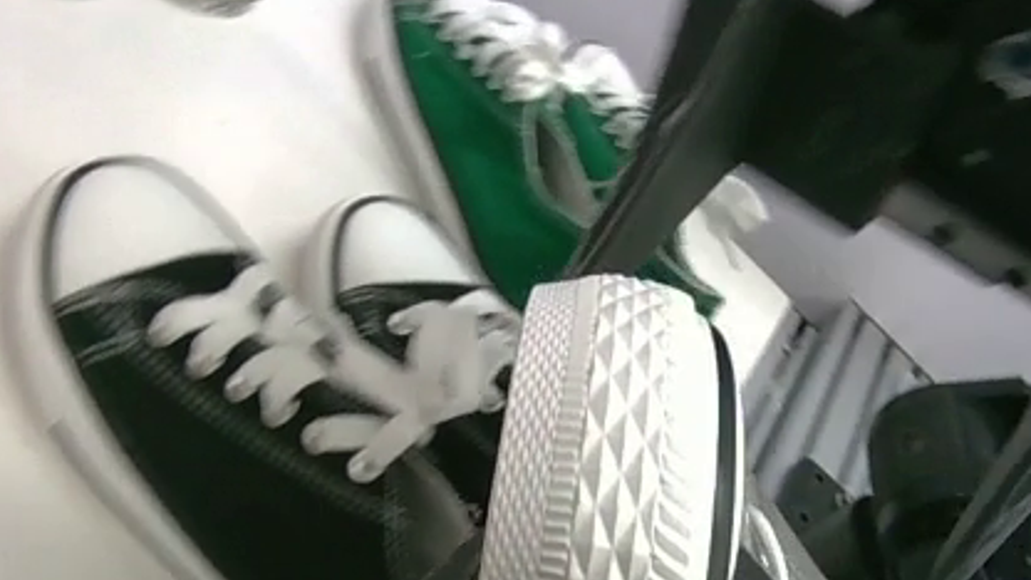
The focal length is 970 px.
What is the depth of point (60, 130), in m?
0.381
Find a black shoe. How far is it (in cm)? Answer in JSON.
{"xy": [244, 435], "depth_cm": 29.8}
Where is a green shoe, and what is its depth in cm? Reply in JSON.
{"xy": [464, 65], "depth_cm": 49.4}
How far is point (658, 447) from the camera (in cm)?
10.2
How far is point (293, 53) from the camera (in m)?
0.494
